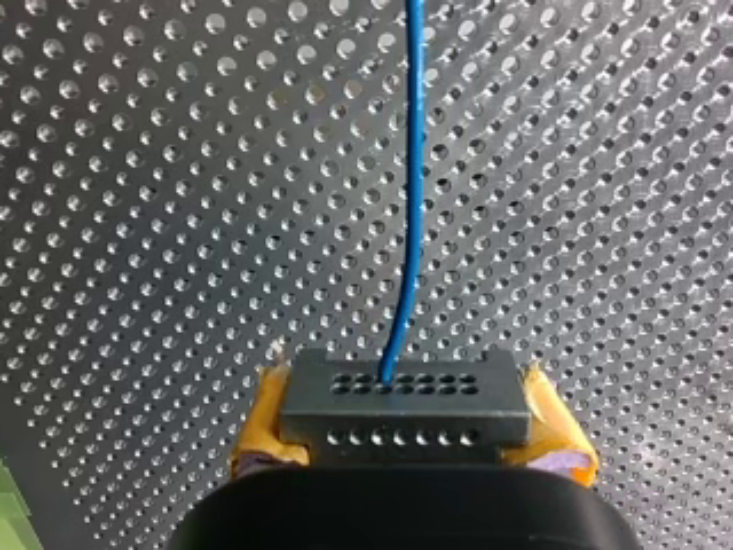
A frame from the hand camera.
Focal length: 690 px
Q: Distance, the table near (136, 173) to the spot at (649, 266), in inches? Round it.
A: roughly 12 in
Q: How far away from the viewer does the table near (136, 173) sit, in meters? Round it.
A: 0.38 m from the camera.
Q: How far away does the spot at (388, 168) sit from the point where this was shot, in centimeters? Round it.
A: The camera is 38 cm from the spot at (388, 168).
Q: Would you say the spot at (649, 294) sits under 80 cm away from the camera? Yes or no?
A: yes
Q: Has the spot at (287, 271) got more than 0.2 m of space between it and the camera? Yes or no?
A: yes
